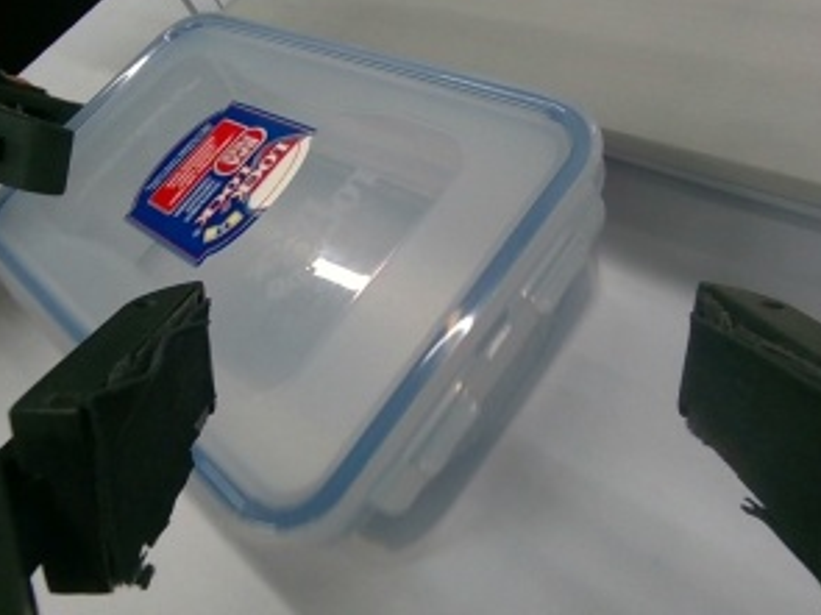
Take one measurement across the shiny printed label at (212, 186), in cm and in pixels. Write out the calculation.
Real size: about 4.9 cm
Opposite edges: (161, 238), (281, 118)
Apparent size = sqrt((281 - 161)^2 + (238 - 118)^2) = 170 px
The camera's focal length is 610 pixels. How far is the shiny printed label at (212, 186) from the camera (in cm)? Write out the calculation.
Distance = focal length * real size / apparent size = 610 * 4.9 / 170 = 17.6 cm
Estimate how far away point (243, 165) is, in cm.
17.4
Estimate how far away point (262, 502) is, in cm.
12.2
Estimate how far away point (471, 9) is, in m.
0.271
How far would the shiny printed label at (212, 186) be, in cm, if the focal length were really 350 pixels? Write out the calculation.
Distance = focal length * real size / apparent size = 350 * 4.9 / 170 = 10.1 cm
